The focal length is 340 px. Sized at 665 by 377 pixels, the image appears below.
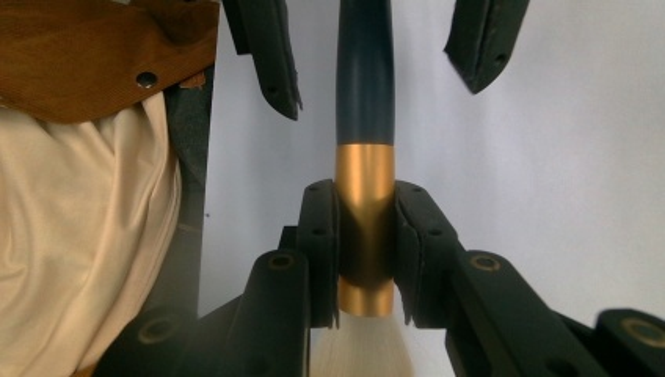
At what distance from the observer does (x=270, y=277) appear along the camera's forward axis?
61 millimetres

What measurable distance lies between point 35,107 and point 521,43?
0.957 ft

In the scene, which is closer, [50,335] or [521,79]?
[521,79]

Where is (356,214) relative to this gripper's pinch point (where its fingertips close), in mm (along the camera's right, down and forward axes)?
(-3, 0, -33)

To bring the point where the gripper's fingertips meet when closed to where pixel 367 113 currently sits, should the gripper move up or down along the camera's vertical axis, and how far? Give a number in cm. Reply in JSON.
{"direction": "up", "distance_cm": 2.4}

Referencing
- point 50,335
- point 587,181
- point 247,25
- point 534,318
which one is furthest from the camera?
point 50,335

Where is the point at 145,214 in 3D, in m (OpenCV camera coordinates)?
(-0.126, 0.018, 0.229)

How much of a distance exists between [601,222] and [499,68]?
0.102 metres

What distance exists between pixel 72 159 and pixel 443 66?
239 mm

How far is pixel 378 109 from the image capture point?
0.260ft

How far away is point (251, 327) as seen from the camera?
0.050m

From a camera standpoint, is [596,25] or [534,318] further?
[596,25]

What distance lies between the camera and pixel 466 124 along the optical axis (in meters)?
0.165

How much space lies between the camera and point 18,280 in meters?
0.208

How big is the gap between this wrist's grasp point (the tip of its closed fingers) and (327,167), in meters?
0.064

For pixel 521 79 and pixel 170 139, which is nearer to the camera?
pixel 521 79

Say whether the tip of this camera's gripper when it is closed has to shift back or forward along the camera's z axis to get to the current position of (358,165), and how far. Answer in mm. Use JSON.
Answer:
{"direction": "back", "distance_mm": 33}

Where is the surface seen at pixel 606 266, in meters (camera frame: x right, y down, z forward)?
(0.121, 0.034, 0.149)

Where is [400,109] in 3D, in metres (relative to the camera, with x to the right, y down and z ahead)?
(0.034, -0.039, 0.171)

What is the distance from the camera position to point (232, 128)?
0.183 meters

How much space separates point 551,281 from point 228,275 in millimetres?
153

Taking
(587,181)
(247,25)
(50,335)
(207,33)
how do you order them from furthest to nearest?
1. (207,33)
2. (50,335)
3. (587,181)
4. (247,25)

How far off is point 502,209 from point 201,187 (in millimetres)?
206

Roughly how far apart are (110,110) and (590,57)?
29.3 centimetres

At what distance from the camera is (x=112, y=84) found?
0.249m

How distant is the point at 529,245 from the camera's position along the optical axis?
0.506 ft

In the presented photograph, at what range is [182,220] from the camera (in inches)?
10.13
